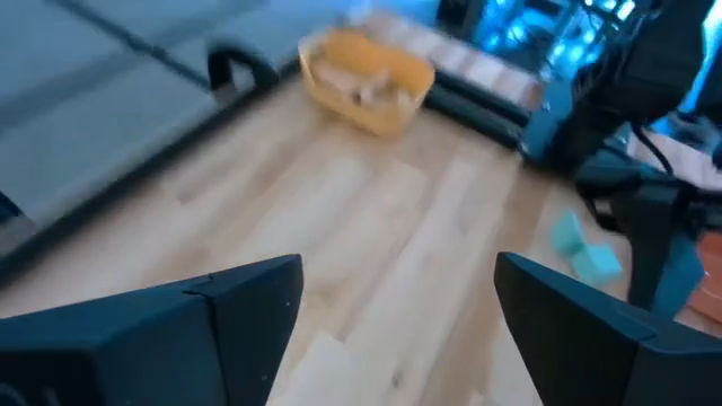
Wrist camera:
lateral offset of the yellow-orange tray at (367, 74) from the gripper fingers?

Measured left/right from the fingertips, the yellow-orange tray sits 0.9 cm left.

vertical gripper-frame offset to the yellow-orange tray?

The up/down move of the end effector in its own frame that lines it up with the yellow-orange tray is 5.5 cm up.

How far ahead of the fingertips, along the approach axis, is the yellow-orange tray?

In the pointing direction, the distance still to close between the jaws and the yellow-orange tray is 42.0 cm.

